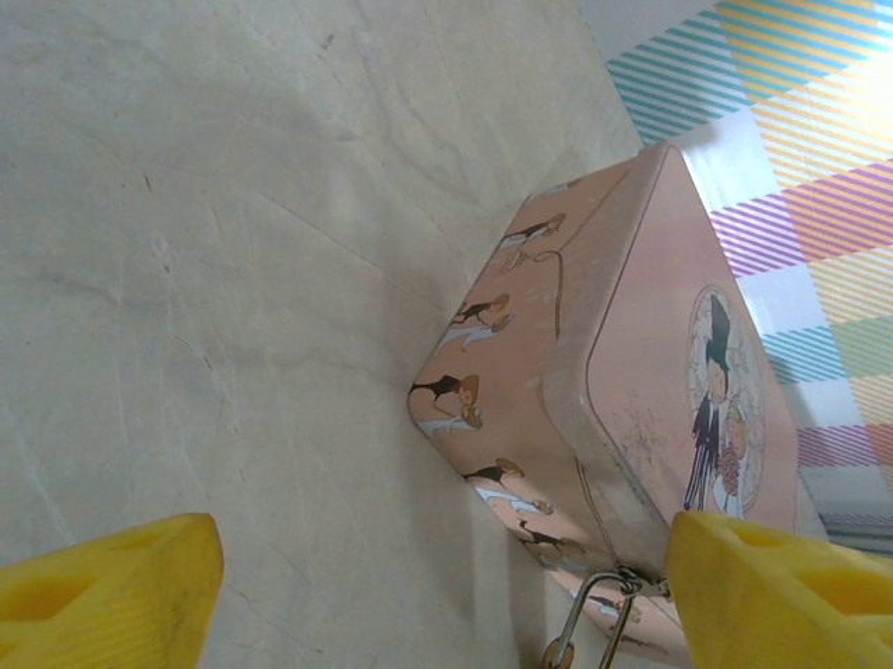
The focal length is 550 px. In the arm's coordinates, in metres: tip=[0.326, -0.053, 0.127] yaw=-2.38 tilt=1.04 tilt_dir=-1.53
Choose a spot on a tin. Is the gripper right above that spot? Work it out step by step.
Tin: pixel (628, 363)
Spot straight below the gripper: (172, 514)
Offset right in the image: about 0.123 m
Offset up in the image: about 0.051 m
Image right, in the arm's axes = (cos(yaw), sin(yaw)) = (cos(-2.38), sin(-2.38)) = (-0.724, -0.690)
Image up, in the arm's axes = (-sin(yaw), cos(yaw)) = (0.690, -0.724)
Move = offset right * image right + offset up * image up = 0.123 * (-0.724, -0.690) + 0.051 * (0.690, -0.724) = (-0.054, -0.122) m
Target = tip + move = (0.326, -0.053) + (-0.054, -0.122) = (0.272, -0.175) m
Distance to move = sqrt((-0.054)^2 + (-0.122)^2) = 0.133 m
Lined up (within 0.02 m)? 0.133 >= 0.02, so no
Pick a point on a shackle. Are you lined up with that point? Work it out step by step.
Shackle: pixel (593, 620)
Spot straight below the gripper: (172, 514)
Offset right in the image: about 0.243 m
Offset up in the image: about -0.073 m
Image right, in the arm's axes = (cos(yaw), sin(yaw)) = (cos(-2.38), sin(-2.38)) = (-0.724, -0.690)
Image up, in the arm's axes = (-sin(yaw), cos(yaw)) = (0.690, -0.724)
Move = offset right * image right + offset up * image up = 0.243 * (-0.724, -0.690) + (-0.073) * (0.690, -0.724) = (-0.226, -0.115) m
Target = tip + move = (0.326, -0.053) + (-0.226, -0.115) = (0.100, -0.168) m
Distance to move = sqrt((-0.226)^2 + (-0.115)^2) = 0.254 m
Lined up (within 0.02 m)? 0.254 >= 0.02, so no
